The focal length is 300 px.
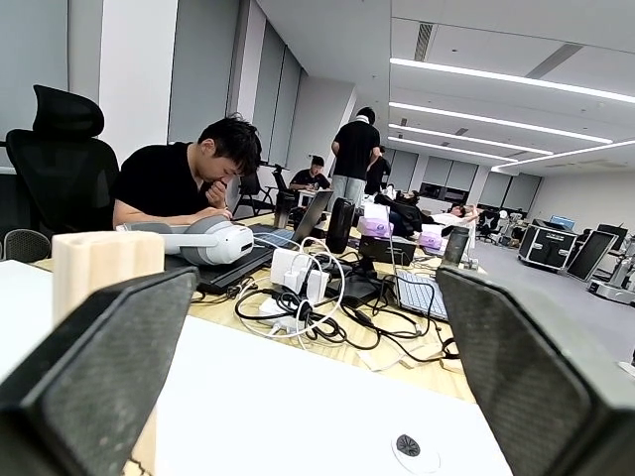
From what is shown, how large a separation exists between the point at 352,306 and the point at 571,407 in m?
0.652

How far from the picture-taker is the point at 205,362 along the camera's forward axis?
1.336 feet

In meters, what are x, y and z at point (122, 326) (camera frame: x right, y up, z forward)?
(-0.041, -0.015, 0.063)

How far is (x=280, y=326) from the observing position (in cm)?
52.9

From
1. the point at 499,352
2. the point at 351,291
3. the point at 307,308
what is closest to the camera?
the point at 499,352

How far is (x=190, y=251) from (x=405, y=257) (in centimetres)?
84.2

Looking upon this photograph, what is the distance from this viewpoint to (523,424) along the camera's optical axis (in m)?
0.061

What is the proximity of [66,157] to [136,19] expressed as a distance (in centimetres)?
70.4

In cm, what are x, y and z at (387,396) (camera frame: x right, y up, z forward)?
(9.7, -19.5, 41.7)

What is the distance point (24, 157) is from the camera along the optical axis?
0.946m

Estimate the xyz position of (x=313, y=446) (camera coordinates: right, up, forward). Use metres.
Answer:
(-0.004, -0.201, 0.317)

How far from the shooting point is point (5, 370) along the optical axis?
32.2 centimetres

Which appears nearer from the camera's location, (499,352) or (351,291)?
(499,352)

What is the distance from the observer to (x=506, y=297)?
2.72 inches

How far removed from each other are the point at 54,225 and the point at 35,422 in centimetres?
127.0

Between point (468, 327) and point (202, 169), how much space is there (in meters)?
1.126

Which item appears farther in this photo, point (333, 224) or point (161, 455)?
point (333, 224)

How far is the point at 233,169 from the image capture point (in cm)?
106.6

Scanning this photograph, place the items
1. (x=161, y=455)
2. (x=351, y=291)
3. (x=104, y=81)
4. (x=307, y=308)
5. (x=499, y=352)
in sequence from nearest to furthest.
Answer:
1. (x=499, y=352)
2. (x=161, y=455)
3. (x=307, y=308)
4. (x=351, y=291)
5. (x=104, y=81)

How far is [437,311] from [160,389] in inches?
29.96

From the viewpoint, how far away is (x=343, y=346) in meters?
0.529

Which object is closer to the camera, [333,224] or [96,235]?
[96,235]

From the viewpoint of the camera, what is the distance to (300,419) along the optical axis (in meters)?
0.346
